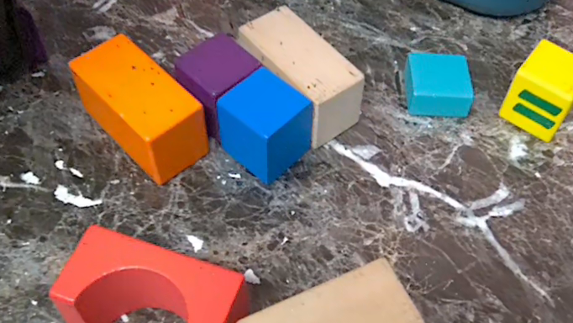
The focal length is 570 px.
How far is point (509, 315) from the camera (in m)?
0.23
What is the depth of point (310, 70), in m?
0.26
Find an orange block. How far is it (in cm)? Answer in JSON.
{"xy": [147, 112], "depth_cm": 23.9}
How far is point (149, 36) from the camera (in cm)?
30.5
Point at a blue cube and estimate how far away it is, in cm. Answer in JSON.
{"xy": [265, 115], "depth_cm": 24.1}
